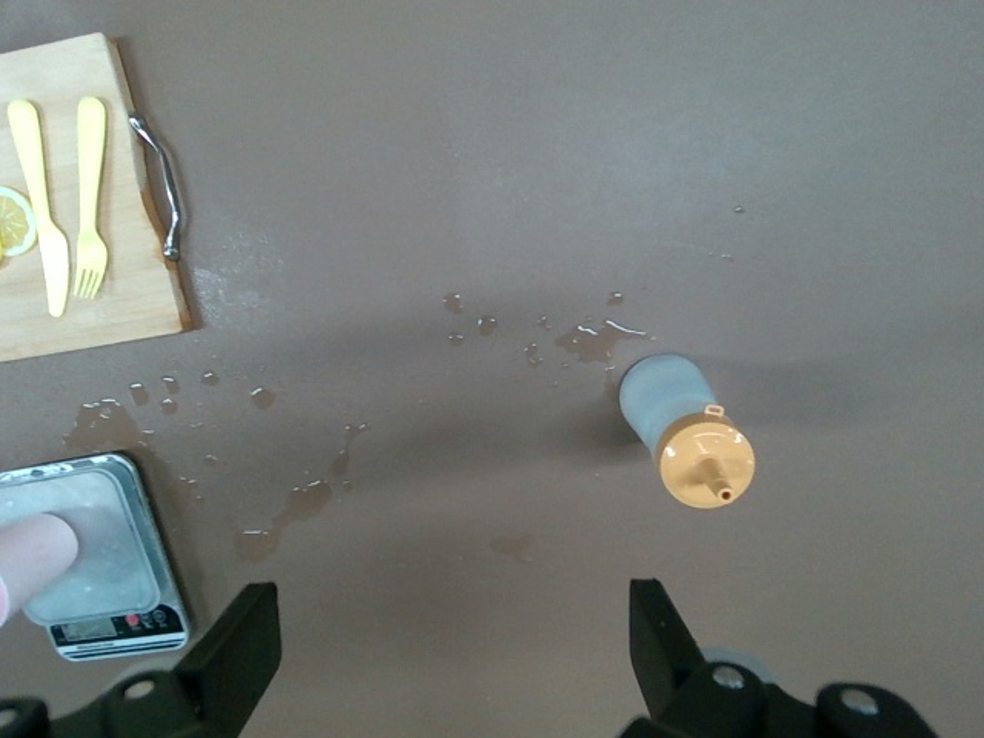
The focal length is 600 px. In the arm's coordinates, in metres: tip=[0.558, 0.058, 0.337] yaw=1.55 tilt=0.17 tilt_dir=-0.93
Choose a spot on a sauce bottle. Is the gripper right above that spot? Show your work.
Sauce bottle: at (677, 412)
Going straight down, the gripper lands at: (532, 354)
Offset right in the picture: about 0.099 m
Offset up in the picture: about -0.016 m
Picture right, in the arm's axes = (cos(yaw), sin(yaw)) = (cos(1.55), sin(1.55)) = (0.021, 1.000)
Picture up, in the arm's axes = (-sin(yaw), cos(yaw)) = (-1.000, 0.021)
Move = offset right * picture right + offset up * picture up = 0.099 * (0.021, 1.000) + (-0.016) * (-1.000, 0.021) = (0.018, 0.099) m
Goal = tip + move = (0.558, 0.058) + (0.018, 0.099) = (0.576, 0.157) m
Distance to move = sqrt(0.018^2 + 0.099^2) = 0.101 m
Lined up (within 0.02 m)? 0.101 >= 0.02, so no
